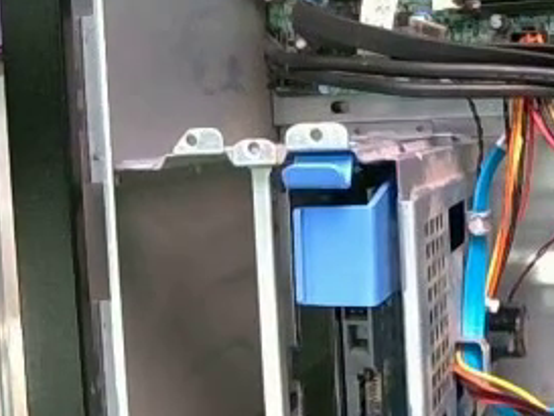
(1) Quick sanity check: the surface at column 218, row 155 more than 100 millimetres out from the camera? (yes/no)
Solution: yes
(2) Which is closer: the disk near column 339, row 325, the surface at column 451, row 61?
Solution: the disk near column 339, row 325
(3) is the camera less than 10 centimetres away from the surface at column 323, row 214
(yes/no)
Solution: no
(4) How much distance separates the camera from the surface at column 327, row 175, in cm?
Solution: about 20.5 centimetres
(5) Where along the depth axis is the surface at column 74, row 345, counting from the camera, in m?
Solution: about 0.227 metres
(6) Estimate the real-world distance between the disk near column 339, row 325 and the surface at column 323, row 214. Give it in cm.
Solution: about 3.1 centimetres
